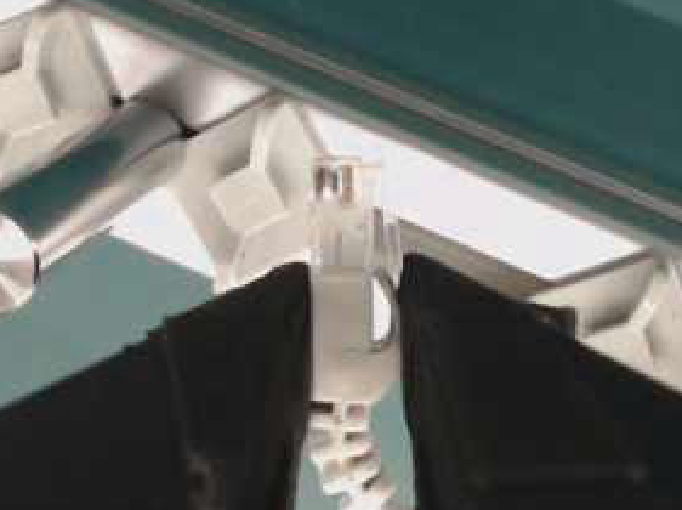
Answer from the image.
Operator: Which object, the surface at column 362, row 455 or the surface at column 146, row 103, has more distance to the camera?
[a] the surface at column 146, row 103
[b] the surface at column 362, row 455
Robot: a
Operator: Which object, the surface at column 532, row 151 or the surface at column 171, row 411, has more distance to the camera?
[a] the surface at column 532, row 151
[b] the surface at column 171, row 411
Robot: a
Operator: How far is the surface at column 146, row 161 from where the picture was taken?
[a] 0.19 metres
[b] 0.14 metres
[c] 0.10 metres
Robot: a
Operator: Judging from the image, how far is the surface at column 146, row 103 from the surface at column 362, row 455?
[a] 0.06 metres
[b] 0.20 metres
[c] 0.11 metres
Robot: a
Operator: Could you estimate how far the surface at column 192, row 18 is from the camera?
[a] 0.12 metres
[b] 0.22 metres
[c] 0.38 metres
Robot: b
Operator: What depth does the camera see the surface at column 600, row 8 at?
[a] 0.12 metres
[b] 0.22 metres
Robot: b
